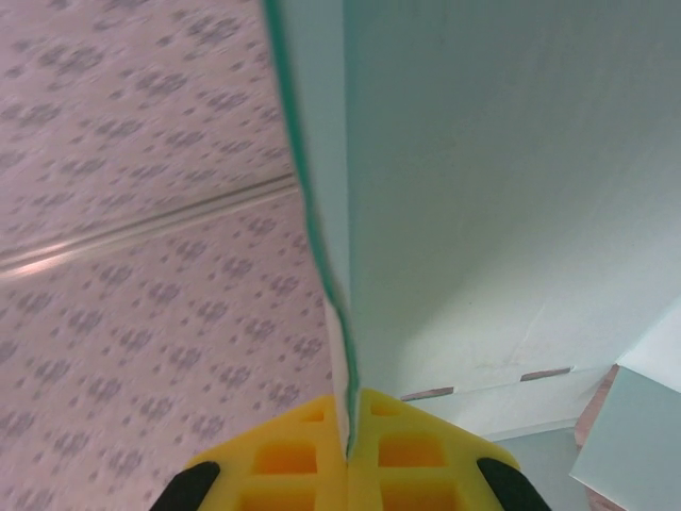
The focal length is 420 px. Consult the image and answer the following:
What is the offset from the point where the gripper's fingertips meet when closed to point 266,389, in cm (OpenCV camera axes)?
(-12.6, 18.5, 59.4)

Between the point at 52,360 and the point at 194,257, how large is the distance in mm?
270

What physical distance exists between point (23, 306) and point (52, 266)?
7.4cm

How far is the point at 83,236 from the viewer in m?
0.69

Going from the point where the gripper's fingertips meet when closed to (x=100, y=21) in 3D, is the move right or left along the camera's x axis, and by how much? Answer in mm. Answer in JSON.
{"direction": "left", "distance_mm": 206}

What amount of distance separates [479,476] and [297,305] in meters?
0.68

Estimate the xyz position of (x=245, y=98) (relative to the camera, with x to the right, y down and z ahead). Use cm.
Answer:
(-12.1, -19.8, 52.0)

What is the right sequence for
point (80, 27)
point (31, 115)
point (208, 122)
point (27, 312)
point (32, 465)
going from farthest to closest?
point (27, 312)
point (32, 465)
point (208, 122)
point (31, 115)
point (80, 27)

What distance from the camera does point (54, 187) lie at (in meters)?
0.54

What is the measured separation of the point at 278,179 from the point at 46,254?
40.4 centimetres

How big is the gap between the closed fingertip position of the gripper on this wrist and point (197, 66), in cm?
44.6

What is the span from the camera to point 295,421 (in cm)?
7.7

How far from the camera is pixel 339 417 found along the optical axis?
0.07m

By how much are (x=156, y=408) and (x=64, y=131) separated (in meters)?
0.43

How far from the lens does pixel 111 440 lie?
0.64m

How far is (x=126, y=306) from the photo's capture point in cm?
69.1

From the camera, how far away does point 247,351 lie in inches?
27.54

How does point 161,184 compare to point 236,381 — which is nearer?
point 161,184

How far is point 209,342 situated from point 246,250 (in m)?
0.17

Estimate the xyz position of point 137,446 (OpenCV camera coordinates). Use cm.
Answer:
(-31.8, 29.7, 64.1)

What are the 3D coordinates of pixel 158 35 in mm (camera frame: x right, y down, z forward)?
(-171, -205, 383)

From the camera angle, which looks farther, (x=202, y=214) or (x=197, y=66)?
(x=202, y=214)

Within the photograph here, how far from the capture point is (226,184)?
2.391 feet

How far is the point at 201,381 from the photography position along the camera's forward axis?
2.223 ft

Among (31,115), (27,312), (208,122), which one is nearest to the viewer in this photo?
(31,115)

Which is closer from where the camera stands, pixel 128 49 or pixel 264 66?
pixel 128 49

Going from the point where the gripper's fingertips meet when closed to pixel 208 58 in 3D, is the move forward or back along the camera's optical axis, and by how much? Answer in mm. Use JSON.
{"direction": "forward", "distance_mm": 339}
